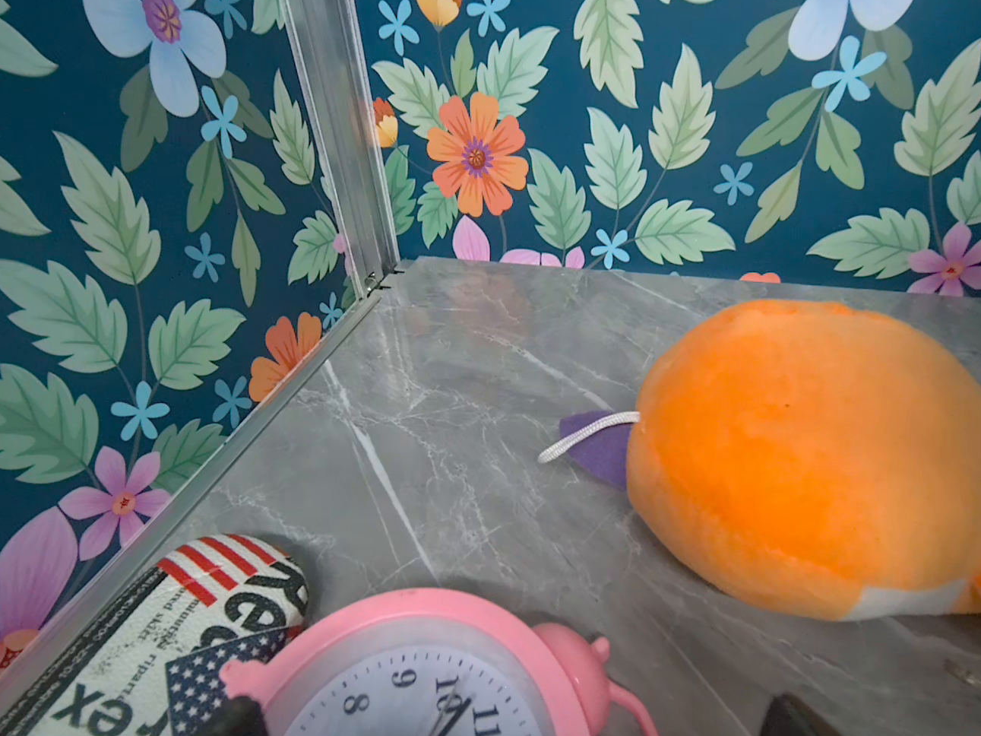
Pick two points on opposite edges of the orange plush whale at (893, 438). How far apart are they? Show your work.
True span: about 9.1 cm
Endpoints: (845, 619), (921, 333)
Apparent span = sqrt((921 - 845)^2 + (619 - 333)^2) = 296 px
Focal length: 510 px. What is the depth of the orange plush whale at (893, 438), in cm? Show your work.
Depth = focal length * true span / apparent span = 510 * 9.1 / 296 = 15.7 cm
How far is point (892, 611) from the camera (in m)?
0.152
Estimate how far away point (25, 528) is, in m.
0.248
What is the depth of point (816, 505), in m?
0.147
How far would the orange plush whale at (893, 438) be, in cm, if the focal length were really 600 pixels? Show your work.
Depth = focal length * true span / apparent span = 600 * 9.1 / 296 = 18.4 cm
